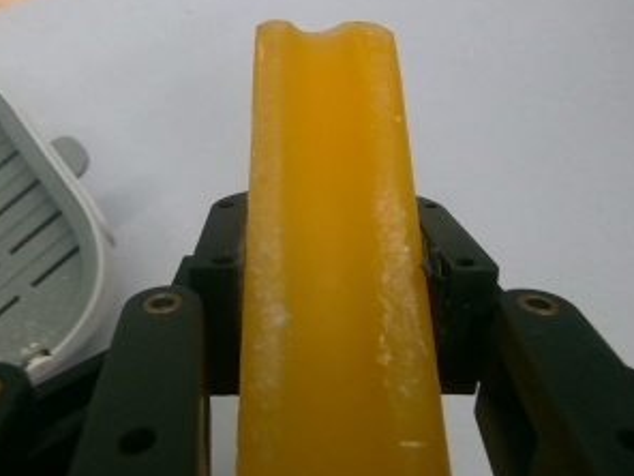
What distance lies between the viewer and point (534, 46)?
296mm

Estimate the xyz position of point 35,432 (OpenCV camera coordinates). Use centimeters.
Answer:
(-3.8, 2.6, 6.1)

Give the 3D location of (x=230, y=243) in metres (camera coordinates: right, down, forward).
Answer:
(-0.017, 0.001, 0.090)

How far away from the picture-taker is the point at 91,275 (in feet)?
0.523

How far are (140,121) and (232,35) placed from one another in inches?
2.97

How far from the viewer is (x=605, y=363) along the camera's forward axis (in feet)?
0.214

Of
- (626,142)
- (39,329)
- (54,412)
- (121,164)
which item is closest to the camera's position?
(54,412)

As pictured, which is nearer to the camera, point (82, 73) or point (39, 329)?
point (39, 329)

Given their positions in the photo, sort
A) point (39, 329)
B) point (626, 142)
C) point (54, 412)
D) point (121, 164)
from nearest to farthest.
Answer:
1. point (54, 412)
2. point (39, 329)
3. point (121, 164)
4. point (626, 142)

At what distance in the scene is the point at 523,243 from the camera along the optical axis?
25.1 centimetres

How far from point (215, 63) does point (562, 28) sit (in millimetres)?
222

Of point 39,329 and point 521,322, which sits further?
point 39,329

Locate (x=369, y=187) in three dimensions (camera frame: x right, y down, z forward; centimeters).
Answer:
(1.0, -0.9, 8.8)

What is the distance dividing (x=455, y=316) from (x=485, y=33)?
0.874ft

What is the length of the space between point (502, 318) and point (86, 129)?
226mm

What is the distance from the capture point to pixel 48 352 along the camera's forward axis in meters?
0.154

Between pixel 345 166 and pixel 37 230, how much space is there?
0.142 meters

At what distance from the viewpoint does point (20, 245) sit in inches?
6.85

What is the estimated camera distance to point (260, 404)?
0.233 ft

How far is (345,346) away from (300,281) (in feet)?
0.043

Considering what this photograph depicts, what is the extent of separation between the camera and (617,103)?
29.1 cm

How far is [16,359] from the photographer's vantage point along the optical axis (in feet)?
0.516
